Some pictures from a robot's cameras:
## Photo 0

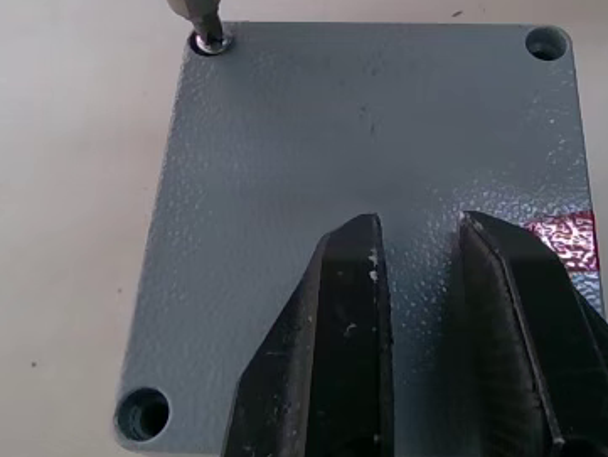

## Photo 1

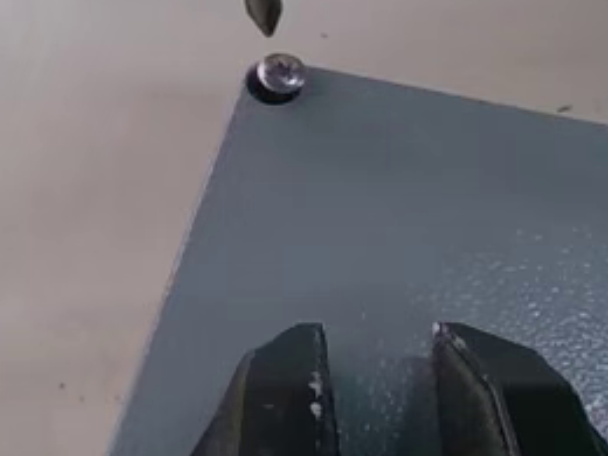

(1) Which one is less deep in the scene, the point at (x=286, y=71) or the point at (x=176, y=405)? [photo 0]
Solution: the point at (x=176, y=405)
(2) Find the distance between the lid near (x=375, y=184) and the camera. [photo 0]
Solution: 4.2 in
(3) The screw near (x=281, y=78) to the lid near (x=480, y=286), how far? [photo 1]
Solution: 1.5 in
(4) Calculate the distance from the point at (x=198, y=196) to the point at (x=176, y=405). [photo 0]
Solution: 1.3 in
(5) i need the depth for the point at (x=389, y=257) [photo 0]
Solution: 4.0 in
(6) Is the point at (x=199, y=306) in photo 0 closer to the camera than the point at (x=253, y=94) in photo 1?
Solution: yes
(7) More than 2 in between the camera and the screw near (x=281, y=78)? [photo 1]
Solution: yes
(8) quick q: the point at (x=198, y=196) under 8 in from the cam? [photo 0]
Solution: yes
